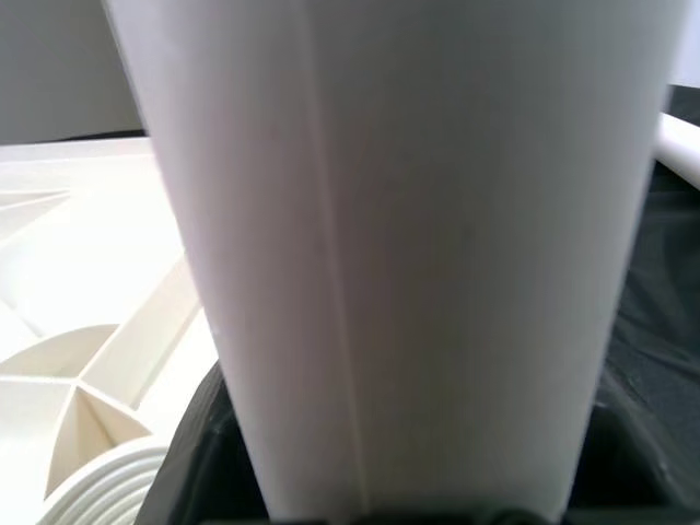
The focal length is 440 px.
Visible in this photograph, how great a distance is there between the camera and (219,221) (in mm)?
48

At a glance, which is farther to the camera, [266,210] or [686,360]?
[686,360]

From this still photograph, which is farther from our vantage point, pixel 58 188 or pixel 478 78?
pixel 58 188

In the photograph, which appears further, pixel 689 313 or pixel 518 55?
pixel 689 313

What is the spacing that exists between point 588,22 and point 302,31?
25mm

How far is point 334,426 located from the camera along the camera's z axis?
5.6cm

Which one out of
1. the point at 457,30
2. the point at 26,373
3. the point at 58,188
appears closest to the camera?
the point at 457,30

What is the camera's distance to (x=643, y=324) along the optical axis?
17.7cm

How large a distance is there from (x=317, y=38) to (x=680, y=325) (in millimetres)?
196

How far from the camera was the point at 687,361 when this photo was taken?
15.7 cm

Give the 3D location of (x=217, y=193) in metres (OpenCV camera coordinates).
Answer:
(-0.014, -0.007, 0.046)

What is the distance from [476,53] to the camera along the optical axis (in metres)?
0.038

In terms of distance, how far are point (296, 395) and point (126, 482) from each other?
0.082 m

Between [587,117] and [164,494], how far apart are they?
0.068 meters

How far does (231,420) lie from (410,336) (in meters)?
0.033

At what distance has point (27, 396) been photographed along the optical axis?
0.133 m

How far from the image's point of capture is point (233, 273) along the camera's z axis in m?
0.051

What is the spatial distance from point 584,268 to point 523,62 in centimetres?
2.5

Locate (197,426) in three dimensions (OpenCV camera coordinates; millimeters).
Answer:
(-22, 25, 64)

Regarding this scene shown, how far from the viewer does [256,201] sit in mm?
45

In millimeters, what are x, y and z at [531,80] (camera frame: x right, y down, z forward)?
(16, -16, 39)

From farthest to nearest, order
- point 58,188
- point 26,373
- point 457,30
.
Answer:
point 58,188 → point 26,373 → point 457,30

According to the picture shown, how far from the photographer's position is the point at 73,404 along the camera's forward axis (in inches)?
5.04
